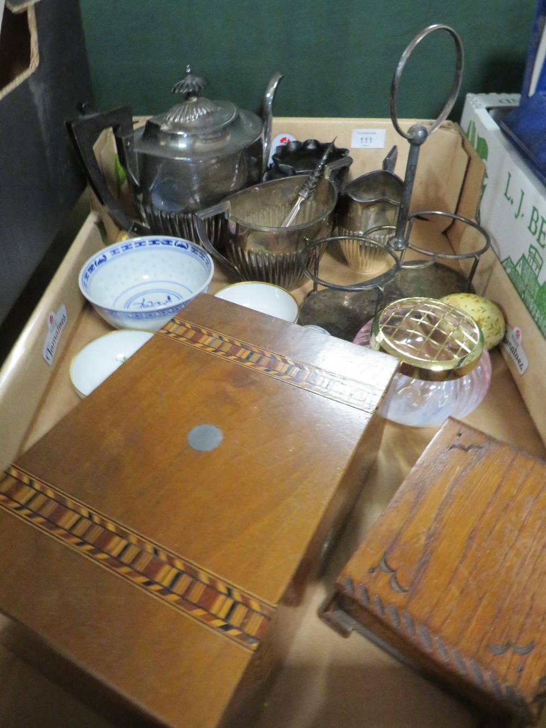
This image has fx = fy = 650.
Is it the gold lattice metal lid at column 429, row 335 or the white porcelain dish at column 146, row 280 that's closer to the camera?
The gold lattice metal lid is closest.
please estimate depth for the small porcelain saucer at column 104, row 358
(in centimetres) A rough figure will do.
It's 61 centimeters away.
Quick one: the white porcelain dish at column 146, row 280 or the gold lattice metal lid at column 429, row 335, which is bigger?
The white porcelain dish comes out bigger.
